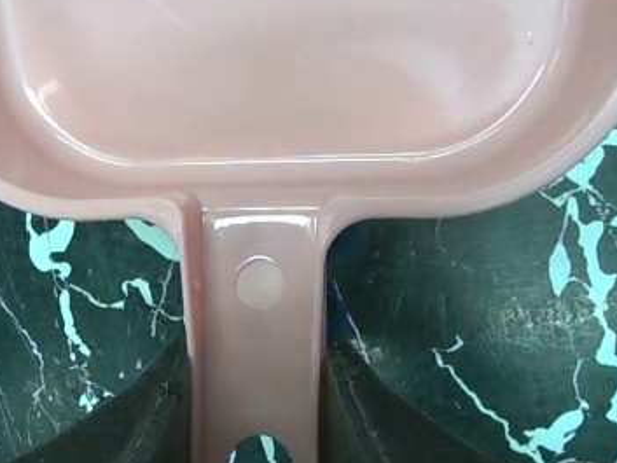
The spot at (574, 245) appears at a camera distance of 8.5 in.
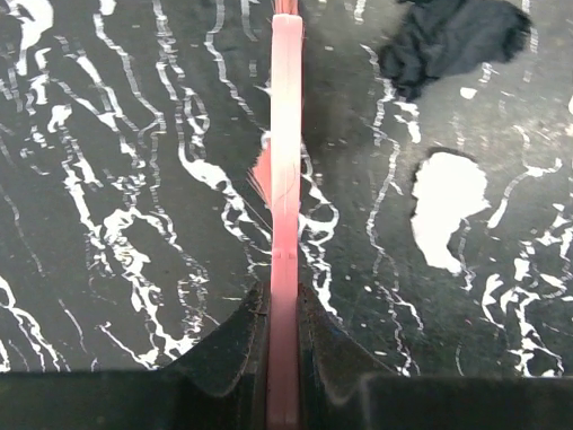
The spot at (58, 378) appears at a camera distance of 1.3 in.
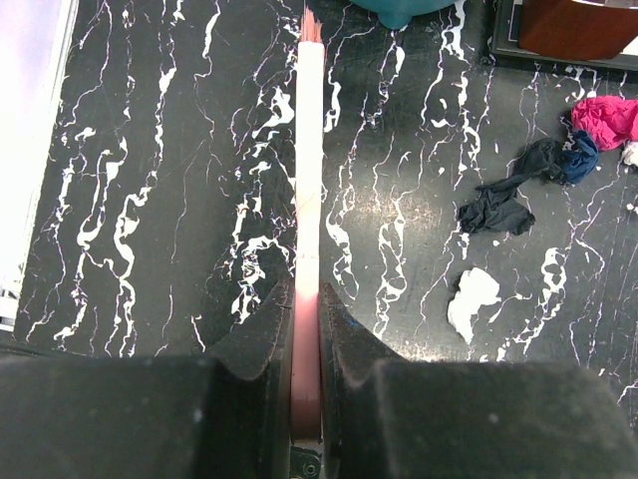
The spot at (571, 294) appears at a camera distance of 15.1 in.
